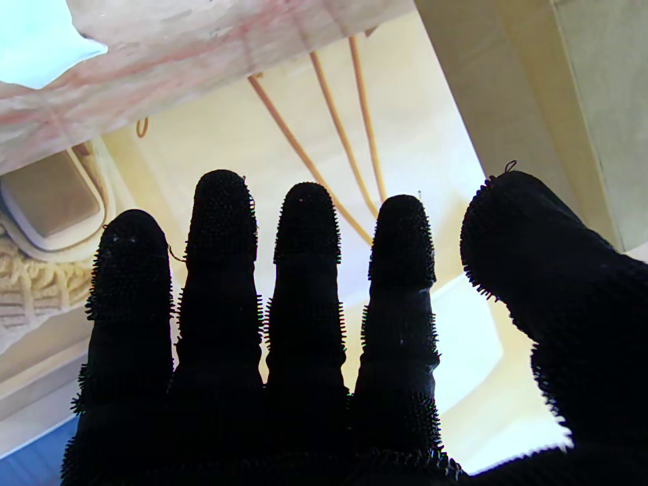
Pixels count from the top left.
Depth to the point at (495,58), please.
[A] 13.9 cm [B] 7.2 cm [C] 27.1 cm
[C] 27.1 cm
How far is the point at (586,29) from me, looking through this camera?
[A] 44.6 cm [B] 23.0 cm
[B] 23.0 cm
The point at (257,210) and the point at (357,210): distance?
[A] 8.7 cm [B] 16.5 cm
[B] 16.5 cm
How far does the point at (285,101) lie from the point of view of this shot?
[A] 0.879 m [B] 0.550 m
[B] 0.550 m
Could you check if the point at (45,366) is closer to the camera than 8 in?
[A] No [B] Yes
[A] No
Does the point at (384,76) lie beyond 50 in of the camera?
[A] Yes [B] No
[B] No
